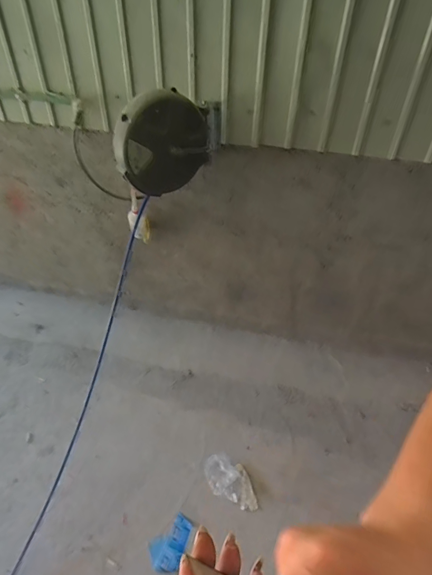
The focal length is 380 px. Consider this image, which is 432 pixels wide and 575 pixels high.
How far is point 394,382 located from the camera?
1.628 metres

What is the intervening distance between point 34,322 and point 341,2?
1776mm

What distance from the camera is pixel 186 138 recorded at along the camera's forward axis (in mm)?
1135

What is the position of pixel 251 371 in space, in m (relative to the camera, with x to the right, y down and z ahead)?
(0.174, 0.414, 1.862)

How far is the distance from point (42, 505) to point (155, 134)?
1277mm

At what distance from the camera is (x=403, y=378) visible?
1.632 m

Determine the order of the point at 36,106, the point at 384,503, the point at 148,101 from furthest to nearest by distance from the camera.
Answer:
1. the point at 36,106
2. the point at 148,101
3. the point at 384,503

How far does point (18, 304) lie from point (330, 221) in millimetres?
1607

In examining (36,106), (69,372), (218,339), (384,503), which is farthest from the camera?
(218,339)

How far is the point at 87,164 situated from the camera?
4.685 ft

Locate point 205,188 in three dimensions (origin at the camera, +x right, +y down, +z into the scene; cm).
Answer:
(-3.9, -37.0, 142.0)

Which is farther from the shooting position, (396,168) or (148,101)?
(396,168)

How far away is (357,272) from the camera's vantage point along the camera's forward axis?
1.550 m

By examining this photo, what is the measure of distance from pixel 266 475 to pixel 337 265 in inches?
33.44

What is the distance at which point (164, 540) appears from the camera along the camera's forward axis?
3.930 ft

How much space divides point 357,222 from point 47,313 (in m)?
1.528

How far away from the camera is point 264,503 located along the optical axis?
1.274 metres

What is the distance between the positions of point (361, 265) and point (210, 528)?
3.627 ft

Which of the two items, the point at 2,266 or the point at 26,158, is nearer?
the point at 26,158

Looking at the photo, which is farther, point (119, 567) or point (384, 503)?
point (119, 567)

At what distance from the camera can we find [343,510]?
1.258 m

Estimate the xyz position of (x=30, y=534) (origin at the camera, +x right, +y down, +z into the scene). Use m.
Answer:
(-0.607, 0.811, 1.230)

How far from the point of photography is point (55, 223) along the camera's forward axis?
1689 millimetres
